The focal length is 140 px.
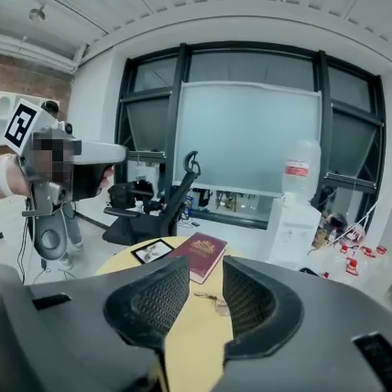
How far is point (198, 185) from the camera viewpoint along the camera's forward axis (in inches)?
65.27

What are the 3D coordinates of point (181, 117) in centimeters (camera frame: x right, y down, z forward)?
(-18.1, -93.0, 151.1)

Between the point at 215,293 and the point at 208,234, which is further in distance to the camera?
the point at 208,234

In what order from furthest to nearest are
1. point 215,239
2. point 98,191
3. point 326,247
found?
1. point 326,247
2. point 215,239
3. point 98,191

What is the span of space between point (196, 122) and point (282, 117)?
0.961 metres

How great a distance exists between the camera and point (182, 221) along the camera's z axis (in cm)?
160.4

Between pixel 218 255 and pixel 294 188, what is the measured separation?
0.722m

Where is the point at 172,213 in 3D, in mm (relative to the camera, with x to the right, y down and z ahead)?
(-180, 133, 1022)

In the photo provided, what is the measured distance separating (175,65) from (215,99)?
85.5cm

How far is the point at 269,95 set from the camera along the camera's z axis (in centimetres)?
115.7

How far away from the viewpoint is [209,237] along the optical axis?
0.588 meters

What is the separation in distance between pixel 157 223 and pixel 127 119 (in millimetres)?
1602

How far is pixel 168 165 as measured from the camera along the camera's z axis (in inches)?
63.42

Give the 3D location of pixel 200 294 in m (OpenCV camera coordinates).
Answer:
(0.011, 0.292, 0.366)

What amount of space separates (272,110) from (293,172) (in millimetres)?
859

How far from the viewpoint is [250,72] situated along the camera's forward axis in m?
1.204

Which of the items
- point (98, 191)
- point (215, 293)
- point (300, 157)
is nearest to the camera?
point (98, 191)

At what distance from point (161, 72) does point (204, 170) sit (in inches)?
61.19

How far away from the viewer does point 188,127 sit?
151.8 cm

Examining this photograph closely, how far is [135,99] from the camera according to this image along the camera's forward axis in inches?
60.78

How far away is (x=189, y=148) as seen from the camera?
1.579m

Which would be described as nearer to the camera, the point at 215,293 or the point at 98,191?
the point at 98,191

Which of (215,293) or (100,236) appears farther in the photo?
(100,236)
